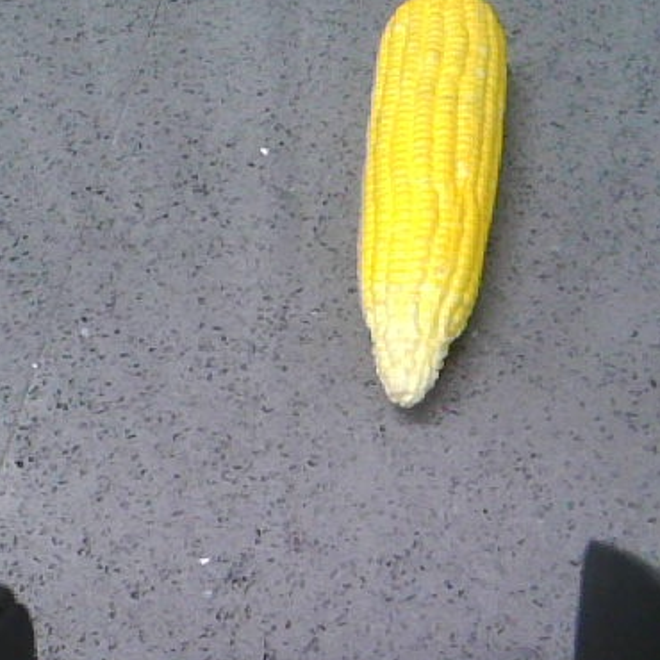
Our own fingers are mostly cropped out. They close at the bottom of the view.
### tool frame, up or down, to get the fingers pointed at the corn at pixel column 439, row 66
up

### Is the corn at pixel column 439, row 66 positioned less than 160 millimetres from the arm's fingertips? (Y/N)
N

